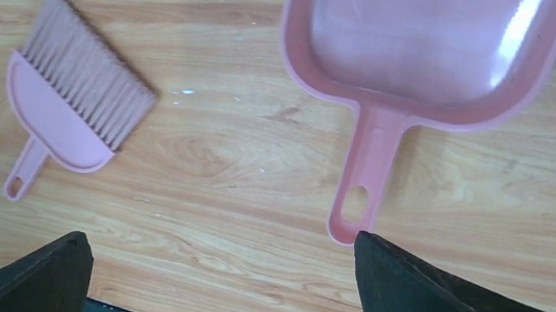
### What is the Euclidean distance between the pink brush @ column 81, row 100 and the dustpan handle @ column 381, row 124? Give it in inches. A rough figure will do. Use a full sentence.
The distance separating the pink brush @ column 81, row 100 and the dustpan handle @ column 381, row 124 is roughly 9 inches.

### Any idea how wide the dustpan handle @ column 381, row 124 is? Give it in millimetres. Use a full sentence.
The span of the dustpan handle @ column 381, row 124 from edge to edge is 24 millimetres.

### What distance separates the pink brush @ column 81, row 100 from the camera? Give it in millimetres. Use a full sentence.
The pink brush @ column 81, row 100 appears at a camera distance of 361 millimetres.

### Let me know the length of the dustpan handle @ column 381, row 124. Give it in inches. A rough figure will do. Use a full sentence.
In the real world, the longest dimension of the dustpan handle @ column 381, row 124 is about 3 inches.

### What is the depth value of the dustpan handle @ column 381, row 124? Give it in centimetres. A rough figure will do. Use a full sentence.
Seen from the camera, the dustpan handle @ column 381, row 124 lies at a depth of 26 centimetres.

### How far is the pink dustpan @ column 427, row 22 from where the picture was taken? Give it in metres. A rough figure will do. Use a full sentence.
The pink dustpan @ column 427, row 22 appears at a camera distance of 0.25 metres.

